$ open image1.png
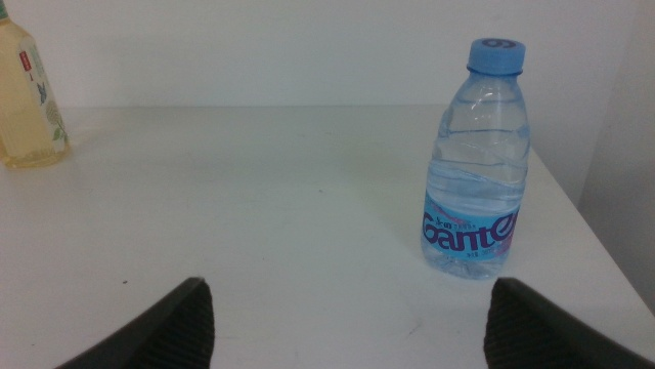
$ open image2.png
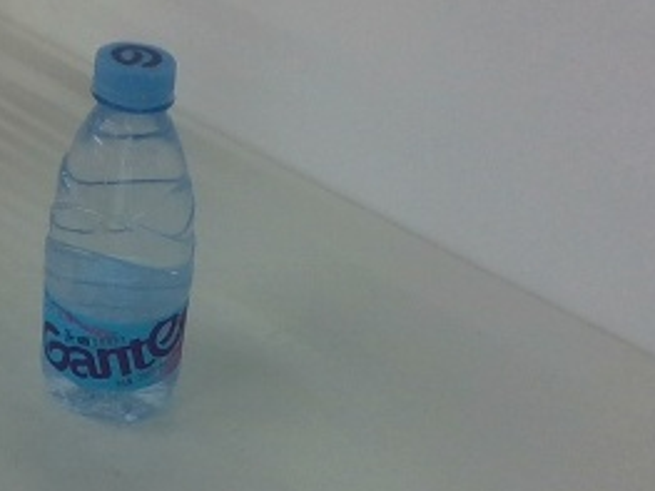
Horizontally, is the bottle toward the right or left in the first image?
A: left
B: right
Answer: B
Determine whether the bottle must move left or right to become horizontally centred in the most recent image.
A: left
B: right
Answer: B
